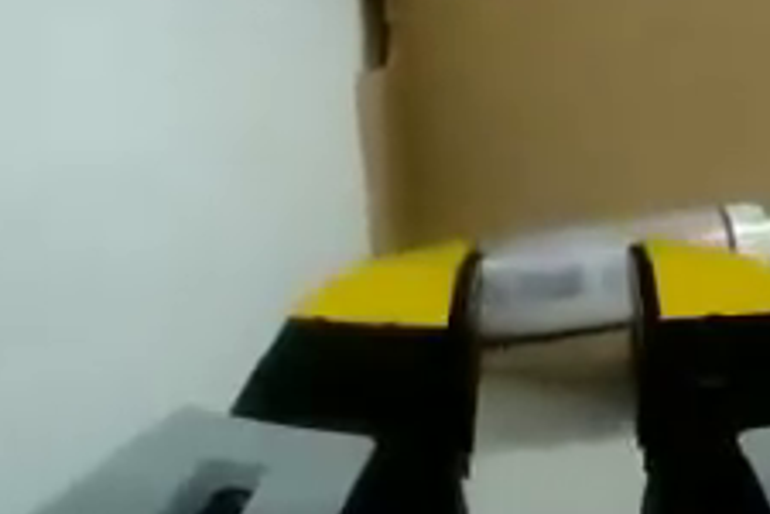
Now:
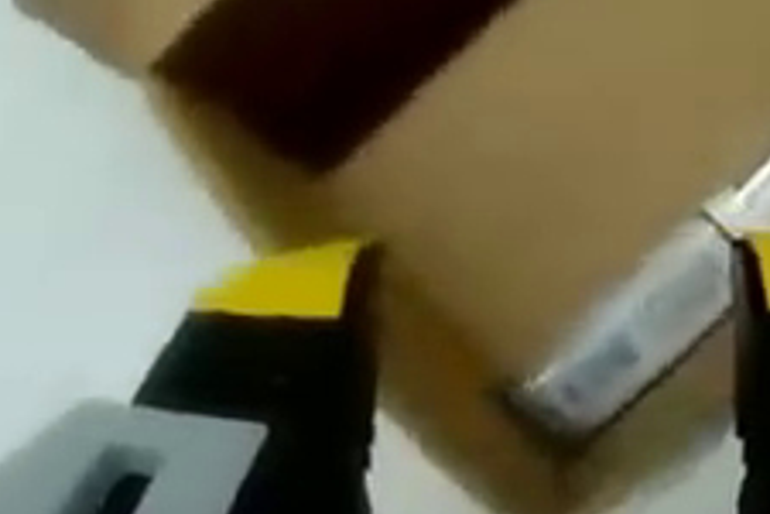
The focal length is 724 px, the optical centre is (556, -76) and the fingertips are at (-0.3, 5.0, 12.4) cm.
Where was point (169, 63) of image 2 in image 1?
out of view
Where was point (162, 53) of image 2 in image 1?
out of view
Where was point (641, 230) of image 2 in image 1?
[654, 195]
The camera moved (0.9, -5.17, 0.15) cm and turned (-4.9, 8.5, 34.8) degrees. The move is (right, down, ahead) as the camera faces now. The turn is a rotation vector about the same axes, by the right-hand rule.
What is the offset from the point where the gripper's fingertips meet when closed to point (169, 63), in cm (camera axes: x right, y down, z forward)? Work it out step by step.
Same point in image 1: out of view, so can't triangulate
Depth: about 16.7 cm
Right of the camera: about -10.1 cm
Down from the camera: about 3.6 cm
Offset = (right, down, depth) - fingertips = (-10.1, 3.6, 16.7) - (-0.3, 5.0, 12.4) = (-9.8, -1.4, 4.3) cm
Between the fingers? no
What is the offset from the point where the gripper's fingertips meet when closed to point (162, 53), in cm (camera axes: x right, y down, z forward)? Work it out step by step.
Same point in image 1: out of view, so can't triangulate
Depth: about 16.4 cm
Right of the camera: about -10.1 cm
Down from the camera: about 3.3 cm
Offset = (right, down, depth) - fingertips = (-10.1, 3.3, 16.4) - (-0.3, 5.0, 12.4) = (-9.8, -1.7, 4.0) cm
Between the fingers? no
